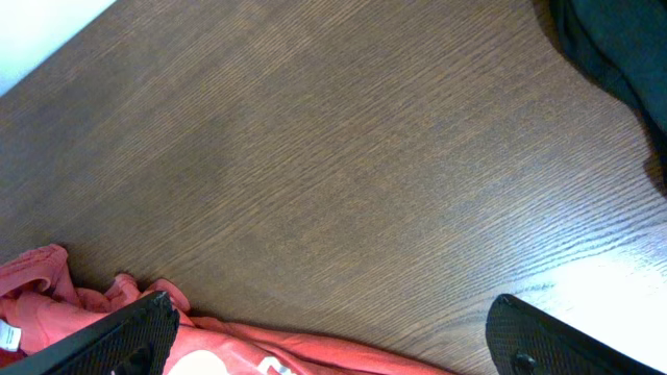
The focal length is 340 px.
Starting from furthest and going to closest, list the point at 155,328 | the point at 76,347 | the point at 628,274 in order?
the point at 628,274
the point at 155,328
the point at 76,347

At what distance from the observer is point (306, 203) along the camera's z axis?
296 mm

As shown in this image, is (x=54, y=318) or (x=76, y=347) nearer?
(x=76, y=347)

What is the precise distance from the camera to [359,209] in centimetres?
28.9

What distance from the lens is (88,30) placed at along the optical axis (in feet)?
1.067

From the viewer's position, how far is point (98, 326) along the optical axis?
0.229 ft

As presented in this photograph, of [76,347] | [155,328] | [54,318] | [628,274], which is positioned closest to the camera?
[76,347]

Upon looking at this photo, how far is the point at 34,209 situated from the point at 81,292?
0.106m

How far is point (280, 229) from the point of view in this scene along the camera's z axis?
0.300m

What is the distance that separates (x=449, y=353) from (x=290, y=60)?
0.283 m

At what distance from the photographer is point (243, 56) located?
0.992 feet

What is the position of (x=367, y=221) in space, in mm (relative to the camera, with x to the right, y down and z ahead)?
(31, 30, 288)

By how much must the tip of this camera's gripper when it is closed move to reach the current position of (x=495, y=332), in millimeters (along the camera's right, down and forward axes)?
(45, 5, -4)

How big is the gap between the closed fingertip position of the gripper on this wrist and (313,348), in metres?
0.224

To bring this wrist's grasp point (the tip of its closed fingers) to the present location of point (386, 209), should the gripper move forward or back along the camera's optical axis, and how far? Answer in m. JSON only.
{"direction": "forward", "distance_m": 0.191}

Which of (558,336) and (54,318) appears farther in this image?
(54,318)

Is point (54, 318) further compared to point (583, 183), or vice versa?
point (54, 318)

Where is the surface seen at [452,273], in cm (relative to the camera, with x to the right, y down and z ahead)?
(10.1, 7.2, 27.8)

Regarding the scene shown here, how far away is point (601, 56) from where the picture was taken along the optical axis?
0.250 metres

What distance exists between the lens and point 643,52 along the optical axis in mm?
239

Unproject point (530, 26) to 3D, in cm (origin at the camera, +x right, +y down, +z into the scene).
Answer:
(15.9, -12.7, 26.5)

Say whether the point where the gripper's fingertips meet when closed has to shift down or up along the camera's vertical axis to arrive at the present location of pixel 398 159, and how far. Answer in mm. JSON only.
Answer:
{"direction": "up", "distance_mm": 57}

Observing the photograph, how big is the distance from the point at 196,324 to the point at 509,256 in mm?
278

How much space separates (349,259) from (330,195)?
5.8 cm

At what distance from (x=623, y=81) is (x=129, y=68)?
417 mm

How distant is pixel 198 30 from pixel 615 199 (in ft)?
1.237

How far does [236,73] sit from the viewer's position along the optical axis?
304 millimetres
